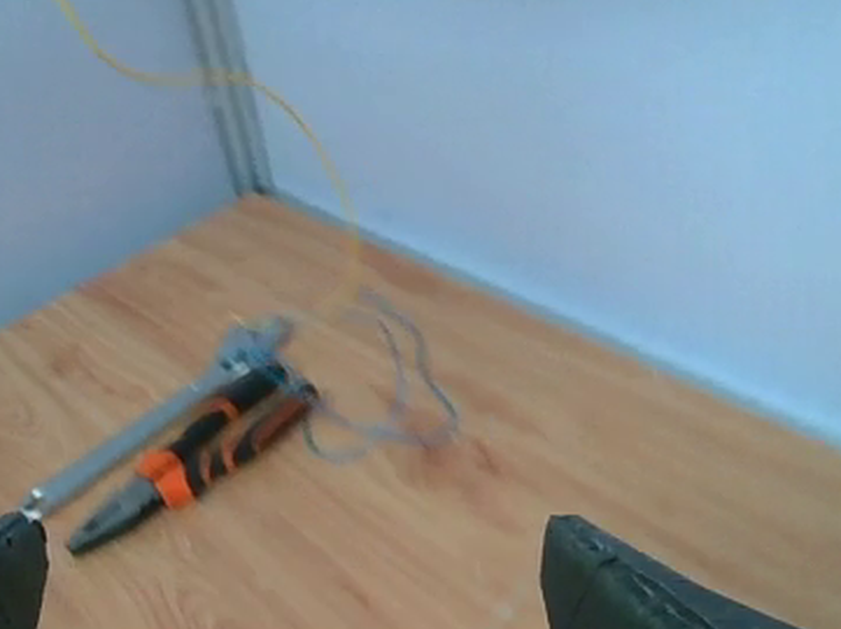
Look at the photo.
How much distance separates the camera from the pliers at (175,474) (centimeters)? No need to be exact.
around 59 centimeters
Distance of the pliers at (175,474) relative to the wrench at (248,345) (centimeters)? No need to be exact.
around 15 centimeters
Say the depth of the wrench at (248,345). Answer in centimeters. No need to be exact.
around 70 centimeters
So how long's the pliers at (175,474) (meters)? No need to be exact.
around 0.20 meters
